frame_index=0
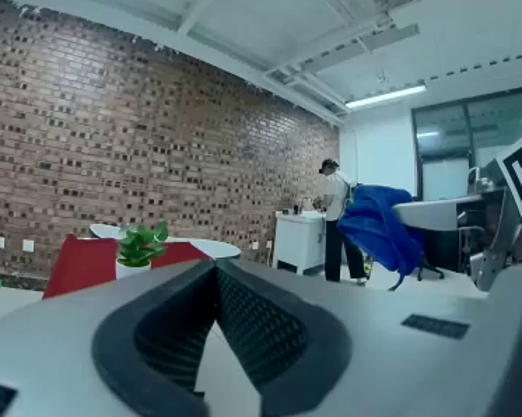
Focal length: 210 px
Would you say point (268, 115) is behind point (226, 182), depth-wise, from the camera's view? yes
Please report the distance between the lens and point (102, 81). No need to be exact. 1.4 m
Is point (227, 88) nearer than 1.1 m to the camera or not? no
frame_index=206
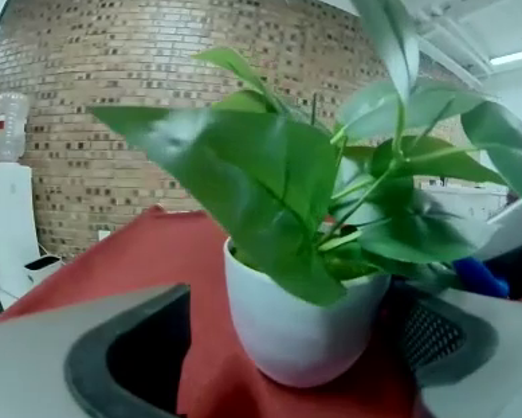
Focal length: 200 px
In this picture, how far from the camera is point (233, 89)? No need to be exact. 1.4 m
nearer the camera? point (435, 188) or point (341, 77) point (341, 77)
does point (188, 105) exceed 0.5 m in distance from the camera yes
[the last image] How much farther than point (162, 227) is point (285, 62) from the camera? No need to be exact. 1.0 m
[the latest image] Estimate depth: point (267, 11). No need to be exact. 1.3 m
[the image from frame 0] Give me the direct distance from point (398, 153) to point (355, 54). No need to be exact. 2.3 m
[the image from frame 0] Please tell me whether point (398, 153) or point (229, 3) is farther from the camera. point (398, 153)
